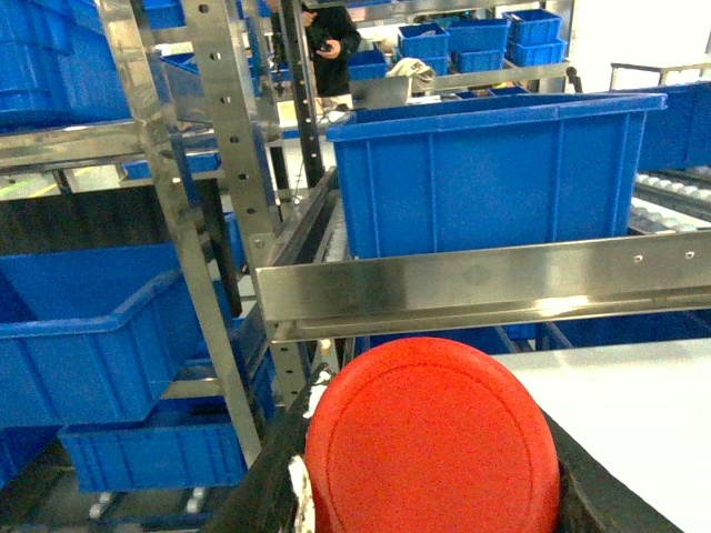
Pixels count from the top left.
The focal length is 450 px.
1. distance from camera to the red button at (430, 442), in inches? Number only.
2.7
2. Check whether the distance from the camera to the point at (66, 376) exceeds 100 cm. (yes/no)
no
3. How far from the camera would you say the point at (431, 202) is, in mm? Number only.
499
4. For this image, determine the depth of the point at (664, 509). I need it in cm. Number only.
42.7
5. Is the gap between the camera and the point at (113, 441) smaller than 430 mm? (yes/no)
no
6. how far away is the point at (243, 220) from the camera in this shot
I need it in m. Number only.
0.606
